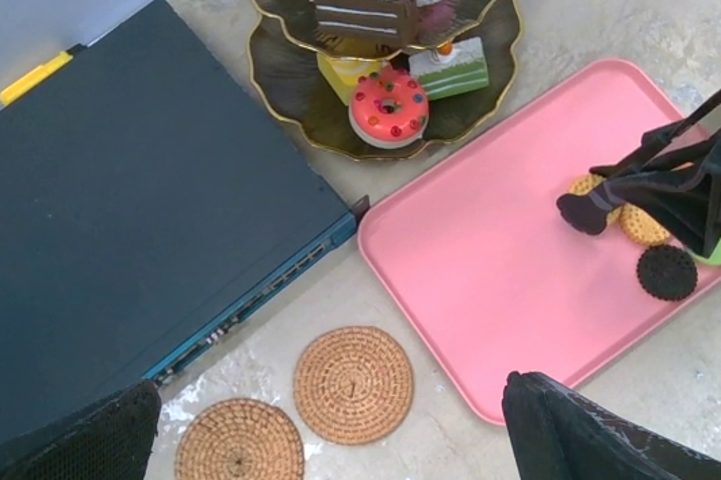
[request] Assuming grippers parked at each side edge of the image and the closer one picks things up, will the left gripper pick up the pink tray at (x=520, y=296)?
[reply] No
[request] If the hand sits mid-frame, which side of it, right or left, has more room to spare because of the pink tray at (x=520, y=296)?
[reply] Left
